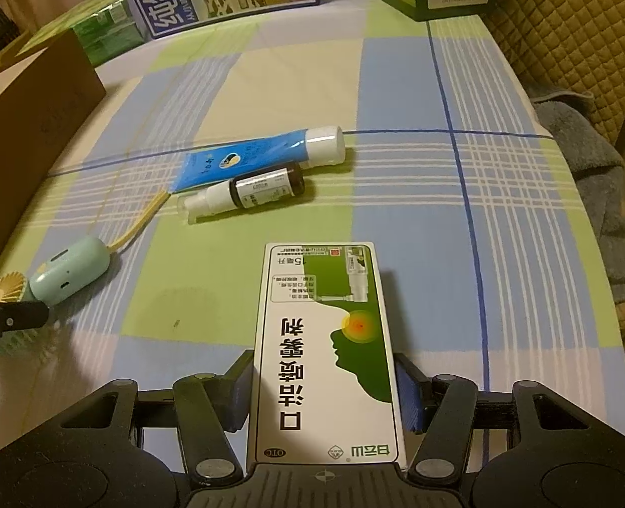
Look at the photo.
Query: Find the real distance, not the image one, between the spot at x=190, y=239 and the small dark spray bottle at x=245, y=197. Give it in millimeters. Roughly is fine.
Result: 52 mm
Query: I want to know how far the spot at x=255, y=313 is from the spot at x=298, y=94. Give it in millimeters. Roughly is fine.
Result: 217 mm
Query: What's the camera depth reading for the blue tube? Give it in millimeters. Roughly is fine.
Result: 268 mm
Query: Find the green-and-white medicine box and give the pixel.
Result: x=325, y=350
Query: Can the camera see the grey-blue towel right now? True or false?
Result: true
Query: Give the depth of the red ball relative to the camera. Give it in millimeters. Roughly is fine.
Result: I can't find the red ball in this picture.
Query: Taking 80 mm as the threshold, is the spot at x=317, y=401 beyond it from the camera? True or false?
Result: true
